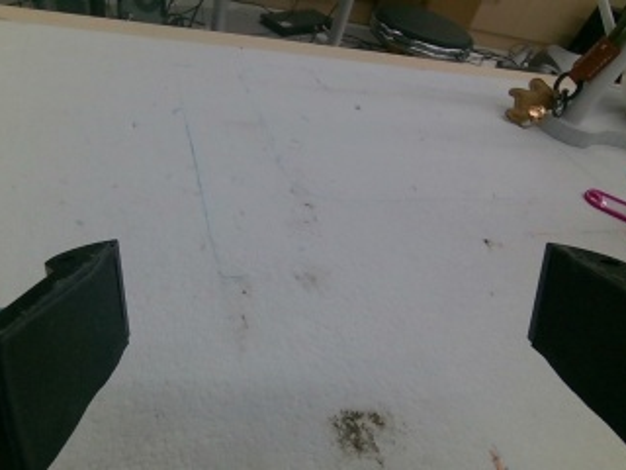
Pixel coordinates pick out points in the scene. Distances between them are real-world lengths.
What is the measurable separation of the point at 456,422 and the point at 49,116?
0.272 meters

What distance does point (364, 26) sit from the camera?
234.9cm

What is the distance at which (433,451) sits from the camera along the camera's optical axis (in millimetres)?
166

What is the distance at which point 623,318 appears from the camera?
0.076 meters

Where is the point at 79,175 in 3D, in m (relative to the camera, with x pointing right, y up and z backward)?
(-0.125, 0.032, -0.218)

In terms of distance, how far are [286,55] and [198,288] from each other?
0.927ft

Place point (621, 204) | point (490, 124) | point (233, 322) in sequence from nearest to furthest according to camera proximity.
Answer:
1. point (233, 322)
2. point (621, 204)
3. point (490, 124)

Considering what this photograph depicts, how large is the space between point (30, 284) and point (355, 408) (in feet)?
0.465

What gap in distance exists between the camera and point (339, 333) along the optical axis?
7.59 inches

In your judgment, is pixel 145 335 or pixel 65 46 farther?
pixel 65 46

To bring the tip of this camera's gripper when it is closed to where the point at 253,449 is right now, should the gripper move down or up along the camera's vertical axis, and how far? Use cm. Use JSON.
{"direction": "down", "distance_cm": 6.8}

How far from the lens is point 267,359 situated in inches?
6.86

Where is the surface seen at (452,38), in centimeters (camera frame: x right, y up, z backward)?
(40.7, 57.6, -126.6)

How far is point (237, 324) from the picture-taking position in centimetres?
18.2

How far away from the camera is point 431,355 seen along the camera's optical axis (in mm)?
198

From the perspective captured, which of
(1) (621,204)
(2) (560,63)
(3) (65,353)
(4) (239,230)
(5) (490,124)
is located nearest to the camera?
(3) (65,353)

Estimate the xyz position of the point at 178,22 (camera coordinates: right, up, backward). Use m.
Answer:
(-0.500, 0.791, -1.544)

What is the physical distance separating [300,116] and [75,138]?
15.7 cm

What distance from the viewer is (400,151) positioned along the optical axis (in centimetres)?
32.2

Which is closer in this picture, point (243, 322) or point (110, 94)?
point (243, 322)

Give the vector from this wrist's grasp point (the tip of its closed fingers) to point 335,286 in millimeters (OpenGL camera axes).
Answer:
(9, -18, -98)

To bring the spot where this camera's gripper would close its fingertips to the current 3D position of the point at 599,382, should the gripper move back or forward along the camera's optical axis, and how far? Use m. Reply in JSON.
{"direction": "back", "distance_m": 0.033}

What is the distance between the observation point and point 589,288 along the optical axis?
3.29 inches

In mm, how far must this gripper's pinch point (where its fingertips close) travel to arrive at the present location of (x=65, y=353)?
65

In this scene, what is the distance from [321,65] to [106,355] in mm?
371

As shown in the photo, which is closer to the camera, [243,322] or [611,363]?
[611,363]

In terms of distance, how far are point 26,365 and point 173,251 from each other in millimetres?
148
